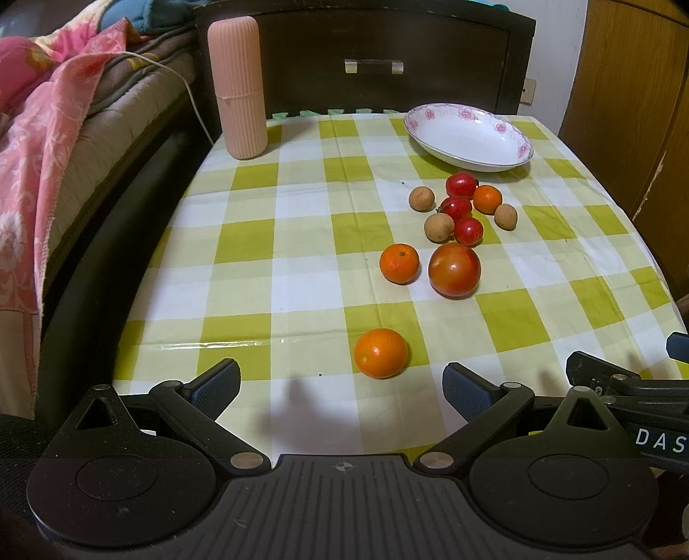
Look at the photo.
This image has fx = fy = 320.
In image coordinates where x increases rightward, what sign, negative or positive, does the horizontal displacement from the orange @ (381, 353) to the ribbed pink cylinder @ (233, 39) have?
Answer:
Negative
Numbering them 1 and 2 from the left in this photo, which gets number 1, the large tomato @ (455, 265) or the ribbed pink cylinder @ (233, 39)?
Answer:
The ribbed pink cylinder
